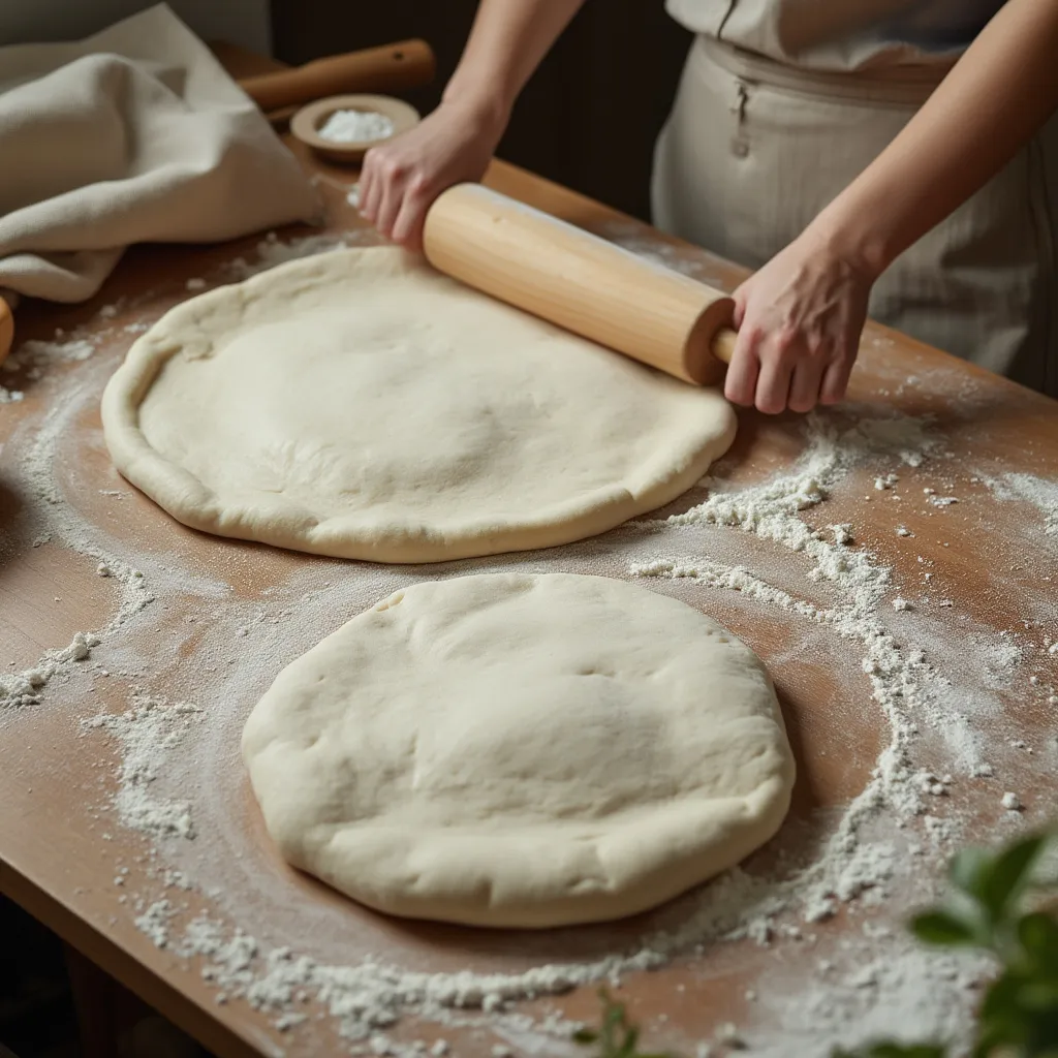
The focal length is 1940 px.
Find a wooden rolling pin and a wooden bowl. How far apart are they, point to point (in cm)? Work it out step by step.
Wooden rolling pin: pixel (580, 281), depth ≈ 127.9 cm
Wooden bowl: pixel (337, 102), depth ≈ 155.7 cm
Difference in the image plane ≈ 26.0 cm
Depth difference = 155.7 − 127.9 = 27.8 cm
Straight-line distance = √(difference in the image plane² + depth difference²) = √(26.0² + 27.8²) = 38.1 cm
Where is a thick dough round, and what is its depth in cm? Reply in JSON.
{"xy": [395, 416], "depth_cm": 122.5}
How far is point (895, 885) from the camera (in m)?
0.996
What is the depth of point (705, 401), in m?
1.261
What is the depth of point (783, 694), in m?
1.090
